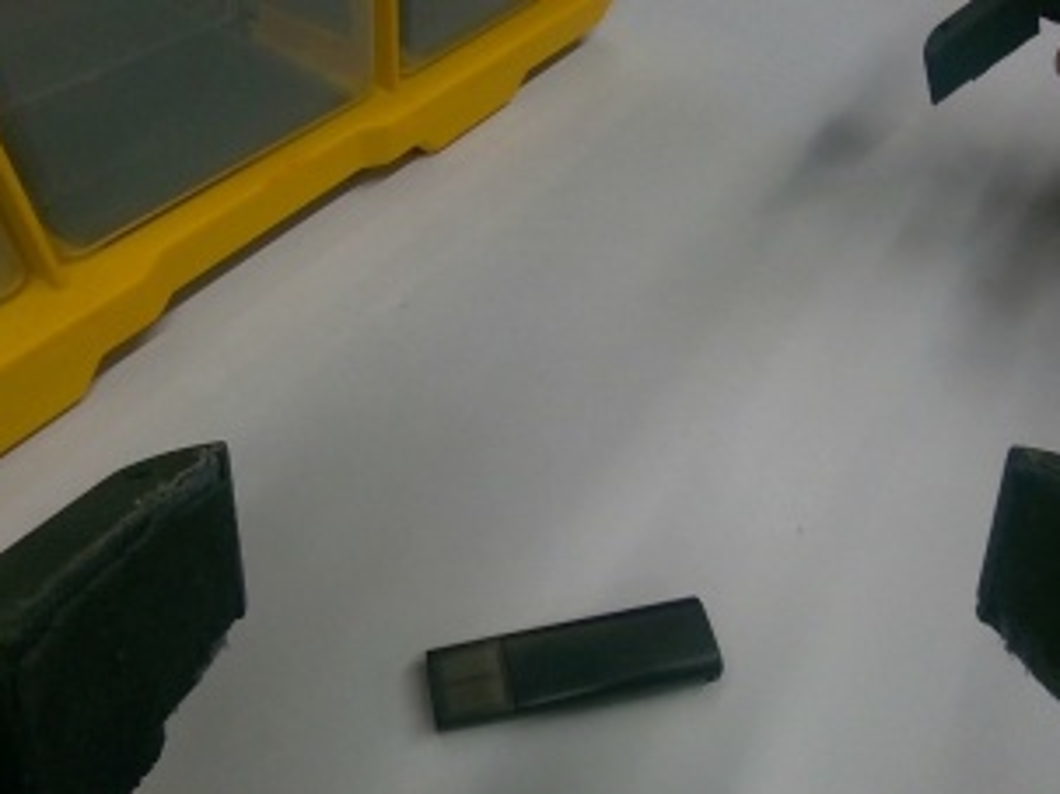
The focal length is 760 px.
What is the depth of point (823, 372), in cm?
23.0
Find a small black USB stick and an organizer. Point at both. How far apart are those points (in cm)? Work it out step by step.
Small black USB stick: pixel (631, 652), depth ≈ 15.9 cm
Organizer: pixel (61, 148), depth ≈ 16.4 cm
Gap in the image plane ≈ 16.5 cm
Depth gap = 16.4 − 15.9 = 0.5 cm
Distance = √(gap in the image plane² + depth gap²) = √(16.5² + 0.5²) = 16.5 cm
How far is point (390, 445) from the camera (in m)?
0.19
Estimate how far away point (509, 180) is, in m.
0.27
